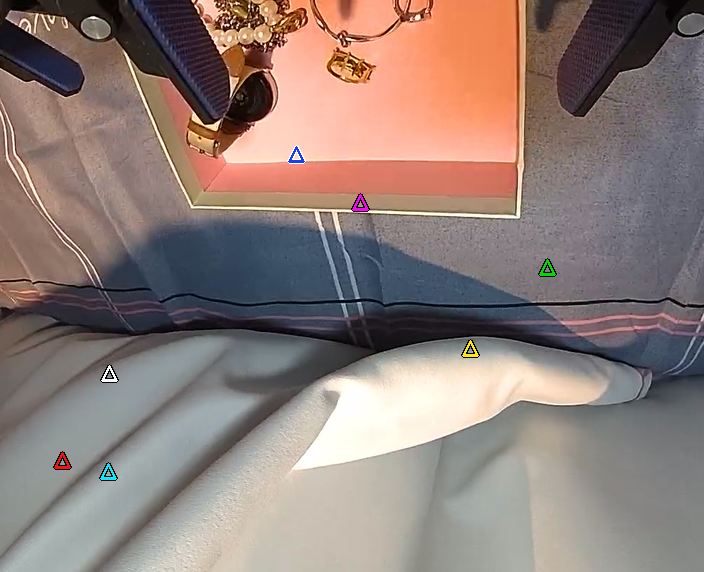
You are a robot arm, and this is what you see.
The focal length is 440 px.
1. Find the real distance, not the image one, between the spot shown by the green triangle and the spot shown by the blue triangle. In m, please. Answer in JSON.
{"result_m": 0.189}
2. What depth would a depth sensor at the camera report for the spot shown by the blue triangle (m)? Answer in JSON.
{"result_m": 0.273}
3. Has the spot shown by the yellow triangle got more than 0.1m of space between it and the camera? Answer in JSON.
{"result": true}
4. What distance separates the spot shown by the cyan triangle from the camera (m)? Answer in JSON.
{"result_m": 0.233}
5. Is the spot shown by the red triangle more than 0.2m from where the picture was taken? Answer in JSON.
{"result": true}
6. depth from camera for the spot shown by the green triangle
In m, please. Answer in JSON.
{"result_m": 0.290}
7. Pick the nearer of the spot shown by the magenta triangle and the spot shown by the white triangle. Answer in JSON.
{"result": "spot shown by the magenta triangle"}
